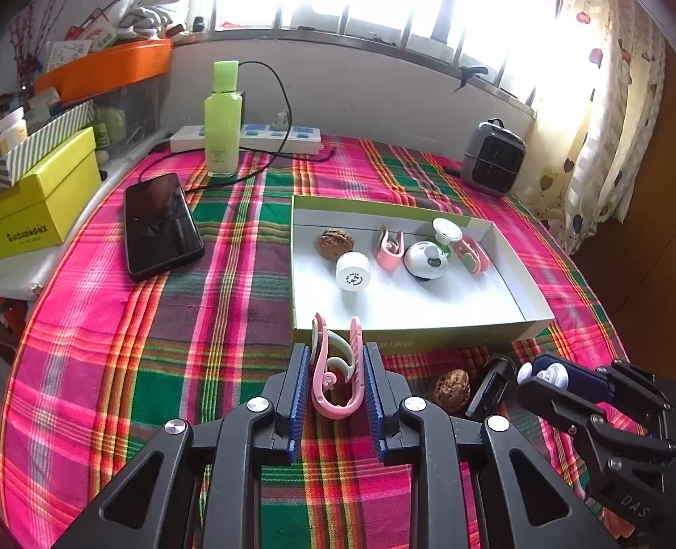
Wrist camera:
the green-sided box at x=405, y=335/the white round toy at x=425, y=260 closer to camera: the green-sided box
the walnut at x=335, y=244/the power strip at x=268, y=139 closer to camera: the walnut
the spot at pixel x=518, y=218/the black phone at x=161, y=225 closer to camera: the black phone at x=161, y=225
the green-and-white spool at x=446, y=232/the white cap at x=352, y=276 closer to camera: the white cap
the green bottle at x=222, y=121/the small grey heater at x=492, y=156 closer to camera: the green bottle
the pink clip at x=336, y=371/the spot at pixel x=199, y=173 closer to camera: the pink clip at x=336, y=371
